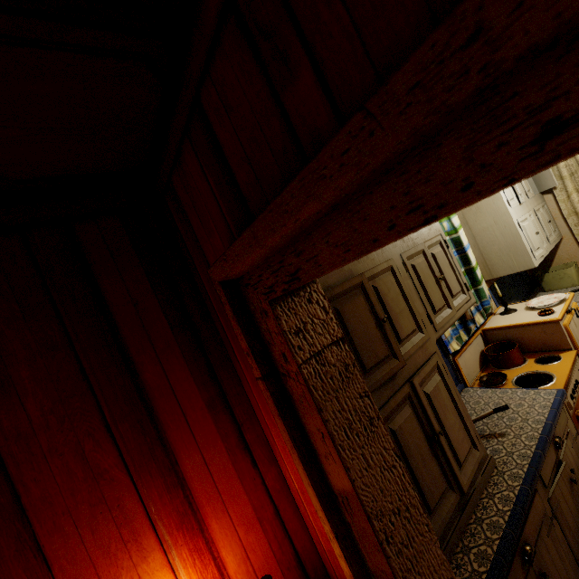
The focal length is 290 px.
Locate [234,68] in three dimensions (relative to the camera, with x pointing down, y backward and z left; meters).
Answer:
(-0.57, -0.75, 0.14)

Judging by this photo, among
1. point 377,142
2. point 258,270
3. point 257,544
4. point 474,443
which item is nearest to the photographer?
point 377,142

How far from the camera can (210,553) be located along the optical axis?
1.22 metres

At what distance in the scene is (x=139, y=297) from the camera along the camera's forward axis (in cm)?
133

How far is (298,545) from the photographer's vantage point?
1.42 m

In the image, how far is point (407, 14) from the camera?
0.44m

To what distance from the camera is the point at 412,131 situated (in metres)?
0.40

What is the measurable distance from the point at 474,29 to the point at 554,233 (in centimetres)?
420

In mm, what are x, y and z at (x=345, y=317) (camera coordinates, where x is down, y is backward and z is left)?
(123, -1254, -241)

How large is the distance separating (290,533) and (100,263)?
5.10ft

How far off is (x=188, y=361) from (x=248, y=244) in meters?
0.84

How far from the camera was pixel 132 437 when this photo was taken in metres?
1.18

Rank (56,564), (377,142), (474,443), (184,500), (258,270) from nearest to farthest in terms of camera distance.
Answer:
(377,142)
(258,270)
(56,564)
(184,500)
(474,443)

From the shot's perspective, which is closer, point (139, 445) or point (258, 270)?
point (258, 270)

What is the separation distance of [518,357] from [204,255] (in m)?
2.68

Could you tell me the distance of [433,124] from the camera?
389 millimetres

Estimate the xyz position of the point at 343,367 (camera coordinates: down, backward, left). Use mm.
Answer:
(264, -978, -182)

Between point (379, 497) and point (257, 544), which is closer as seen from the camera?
point (379, 497)

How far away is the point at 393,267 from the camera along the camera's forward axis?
155 cm

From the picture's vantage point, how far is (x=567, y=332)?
91.3 inches

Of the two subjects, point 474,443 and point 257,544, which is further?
point 474,443

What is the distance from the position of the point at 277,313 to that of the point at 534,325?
8.57 ft

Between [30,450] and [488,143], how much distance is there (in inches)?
60.0
